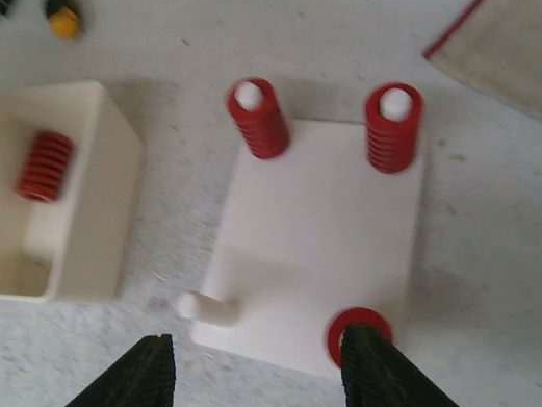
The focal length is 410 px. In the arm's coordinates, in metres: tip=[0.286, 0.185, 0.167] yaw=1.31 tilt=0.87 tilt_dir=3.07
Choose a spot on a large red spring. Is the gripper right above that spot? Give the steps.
Large red spring: pixel (45, 168)
Going straight down, the gripper lands at: (309, 361)
Offset right in the image ≈ -0.196 m
Offset up in the image ≈ 0.140 m
Image right, in the arm's axes = (cos(yaw), sin(yaw)) = (cos(1.31), sin(1.31)) = (0.258, 0.966)
Image up, in the arm's axes = (-sin(yaw), cos(yaw)) = (-0.966, 0.258)
Move = offset right × image right + offset up × image up = -0.196 × (0.258, 0.966) + 0.140 × (-0.966, 0.258) = (-0.186, -0.153) m
New position = tip + move = (0.286, 0.185) + (-0.186, -0.153) = (0.100, 0.032) m
Distance to move = √((-0.186)² + (-0.153)²) = 0.241 m
Lined up (within 0.02 m)? 0.241 ≥ 0.02, so no
